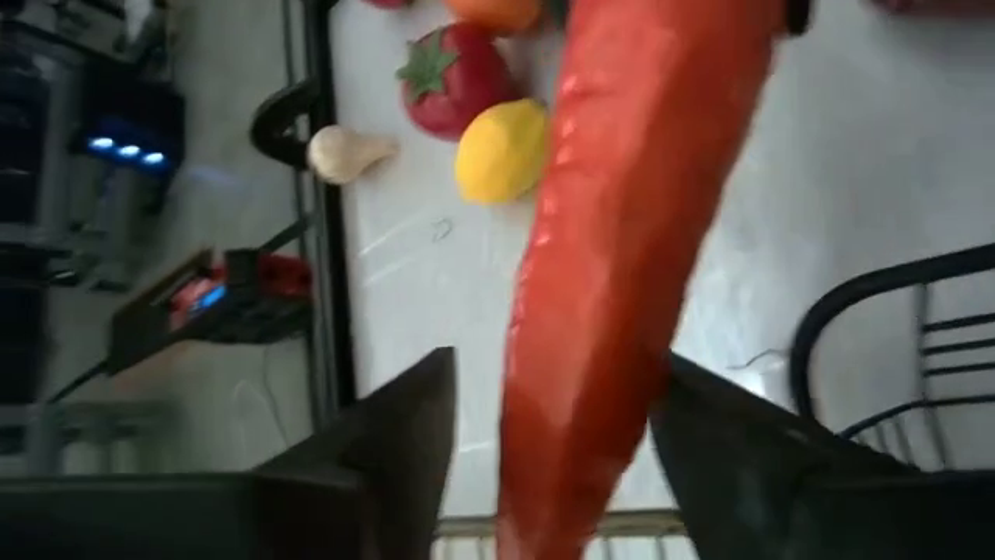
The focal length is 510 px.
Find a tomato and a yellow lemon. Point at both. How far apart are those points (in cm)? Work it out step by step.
Tomato: at (457, 80), depth ≈ 29.6 cm
Yellow lemon: at (502, 142), depth ≈ 28.4 cm
Difference in the image plane ≈ 4.8 cm
Depth difference = 29.6 - 28.4 = 1.2 cm
Straight-line distance = √(difference in the image plane² + depth difference²) = √(4.8² + 1.2²) = 4.9 cm
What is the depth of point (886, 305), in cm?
20.3
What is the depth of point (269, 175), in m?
2.34
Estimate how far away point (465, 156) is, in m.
0.30
